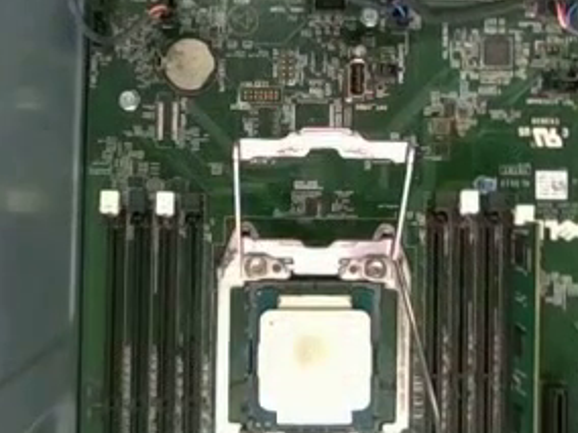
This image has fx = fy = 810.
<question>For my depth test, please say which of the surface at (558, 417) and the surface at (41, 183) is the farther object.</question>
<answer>the surface at (558, 417)</answer>
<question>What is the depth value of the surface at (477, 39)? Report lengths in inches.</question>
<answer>13 inches</answer>
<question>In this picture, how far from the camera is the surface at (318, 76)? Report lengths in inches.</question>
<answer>13 inches</answer>
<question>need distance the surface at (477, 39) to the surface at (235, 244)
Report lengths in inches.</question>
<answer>5 inches</answer>
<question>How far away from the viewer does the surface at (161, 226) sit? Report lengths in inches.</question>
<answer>12 inches</answer>
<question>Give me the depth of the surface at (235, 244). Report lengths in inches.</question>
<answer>12 inches</answer>
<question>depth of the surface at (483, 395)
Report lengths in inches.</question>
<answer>13 inches</answer>
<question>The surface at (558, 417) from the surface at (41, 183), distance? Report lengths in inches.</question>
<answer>8 inches</answer>
